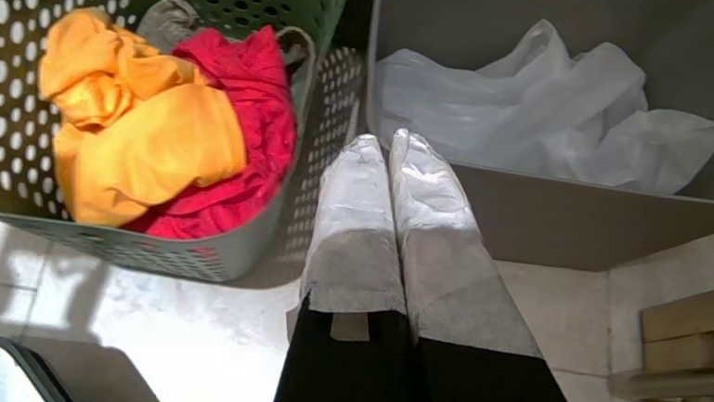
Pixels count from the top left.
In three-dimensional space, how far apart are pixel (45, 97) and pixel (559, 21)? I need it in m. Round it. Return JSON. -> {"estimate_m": 0.53}
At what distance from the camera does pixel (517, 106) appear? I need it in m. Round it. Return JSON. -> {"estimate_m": 0.63}
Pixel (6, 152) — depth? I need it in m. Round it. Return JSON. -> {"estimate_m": 0.50}
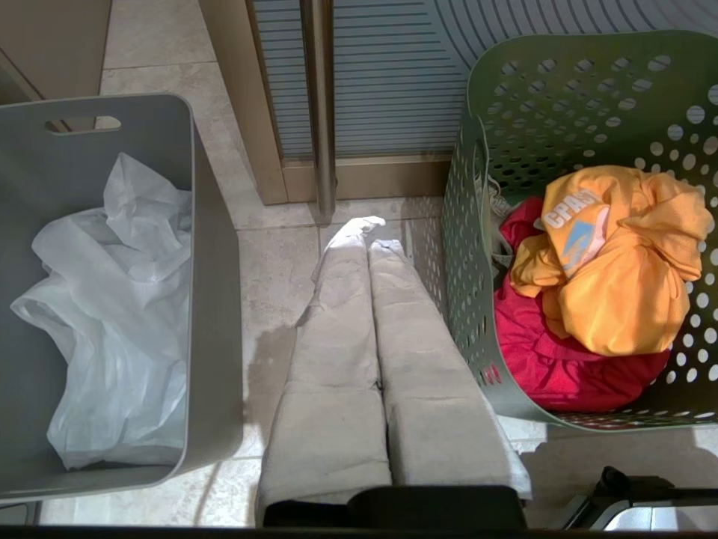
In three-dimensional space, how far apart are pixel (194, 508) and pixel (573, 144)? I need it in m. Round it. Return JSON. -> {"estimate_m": 0.69}
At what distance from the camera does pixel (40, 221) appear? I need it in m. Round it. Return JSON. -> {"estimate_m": 0.57}
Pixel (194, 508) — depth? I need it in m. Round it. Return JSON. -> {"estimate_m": 0.63}
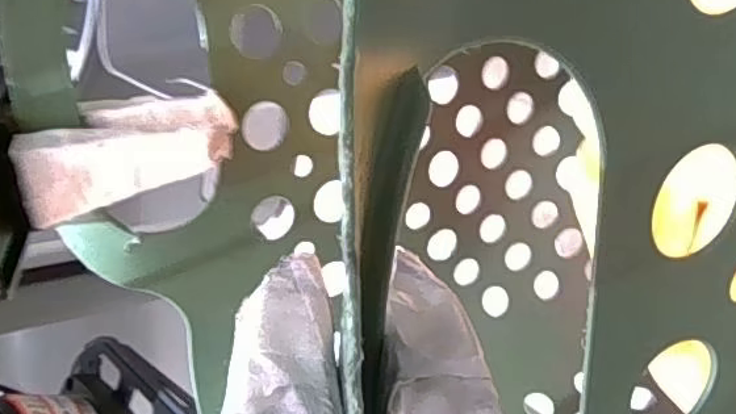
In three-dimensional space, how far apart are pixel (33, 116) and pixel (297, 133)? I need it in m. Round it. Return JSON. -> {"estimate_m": 0.09}
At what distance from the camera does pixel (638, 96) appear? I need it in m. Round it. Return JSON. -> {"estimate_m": 0.16}
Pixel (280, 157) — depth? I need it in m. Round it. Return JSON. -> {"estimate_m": 0.31}
